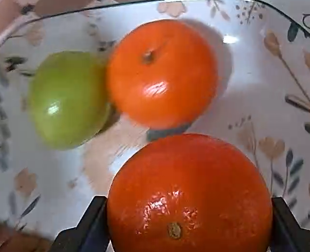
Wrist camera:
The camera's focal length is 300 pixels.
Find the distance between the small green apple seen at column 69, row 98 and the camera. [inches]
6.3in.
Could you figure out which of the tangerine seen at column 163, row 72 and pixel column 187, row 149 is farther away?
The tangerine seen at column 163, row 72.
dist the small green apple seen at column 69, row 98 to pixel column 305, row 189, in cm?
13.9cm.
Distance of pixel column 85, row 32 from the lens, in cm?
20.5cm.
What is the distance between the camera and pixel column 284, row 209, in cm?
9.5cm.
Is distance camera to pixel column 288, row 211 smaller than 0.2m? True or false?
True.
